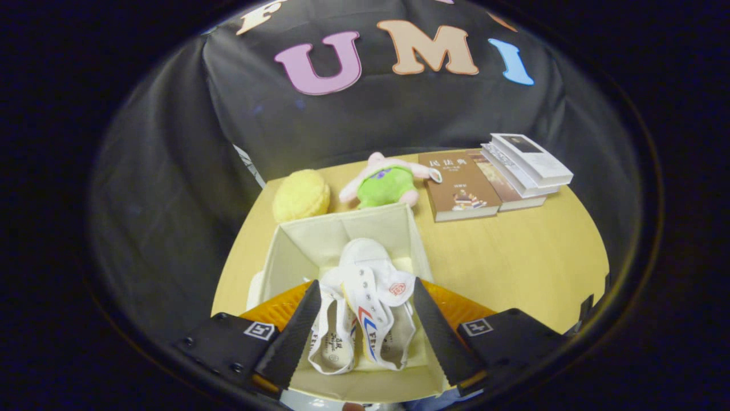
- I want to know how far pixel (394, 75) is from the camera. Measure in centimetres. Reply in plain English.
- Approximately 48.5 centimetres.
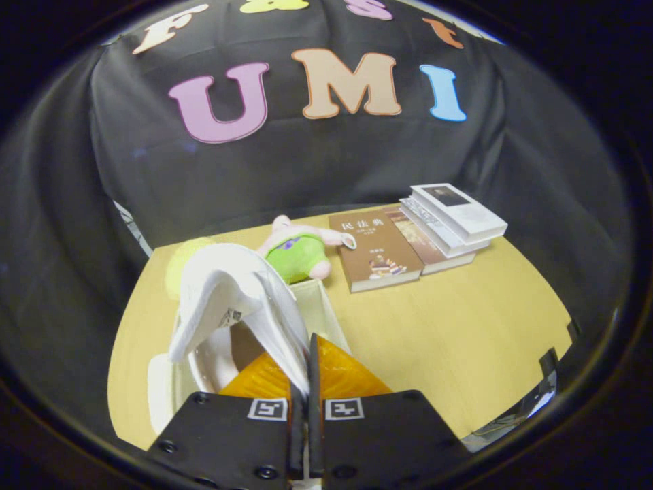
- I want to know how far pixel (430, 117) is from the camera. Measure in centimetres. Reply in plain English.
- Approximately 64.1 centimetres.
